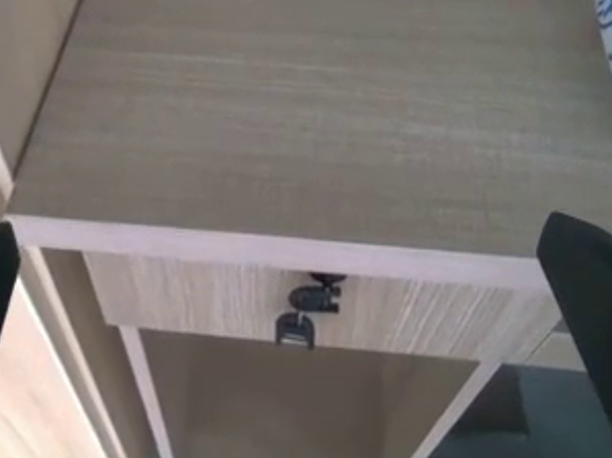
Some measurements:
Input: Find the distance between the surface at (475, 426) and the camera.
Output: ~1046 mm
Input: What's the depth of the surface at (346, 399) in this frame?
Output: ~916 mm
Input: closer one? the surface at (516, 133) / the surface at (175, 234)
Output: The surface at (175, 234)
Input: which one closer to camera, the surface at (269, 193) or the surface at (482, 309)?
Output: The surface at (269, 193)
Input: Report the point-to-point distance between the surface at (494, 303) and the surface at (516, 133).
Output: ~101 mm
Input: What's the distance from my viewpoint to the surface at (494, 303)?
Output: ~424 mm
Input: Not the pixel distance, the real one: how far is the surface at (482, 309) from the surface at (175, 234)?
Output: ~200 mm
